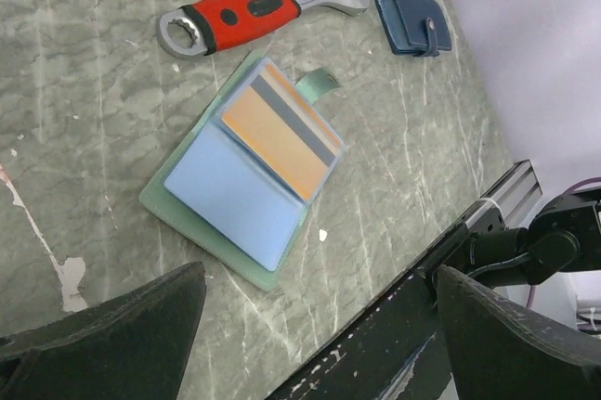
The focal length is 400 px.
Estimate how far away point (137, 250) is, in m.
0.23
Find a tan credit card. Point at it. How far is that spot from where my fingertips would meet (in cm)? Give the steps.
Where the fingertips would meet: pixel (319, 272), depth ~ 14.9 cm
Tan credit card: pixel (269, 116), depth ~ 28.9 cm
Ahead = object depth - fingertip depth = 28.9 - 14.9 = 14.0 cm
Right of the fingertips ~ -4.2 cm
Down from the fingertips ~ -9.6 cm
Straight-line distance = sqrt(ahead**2 + right**2 + down**2) = sqrt(14.0**2 + (-4.2)**2 + (-9.6)**2) = 17.5 cm
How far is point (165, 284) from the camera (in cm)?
11.8
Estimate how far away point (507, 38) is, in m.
0.61
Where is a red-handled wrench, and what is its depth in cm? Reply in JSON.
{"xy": [223, 23], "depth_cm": 28.3}
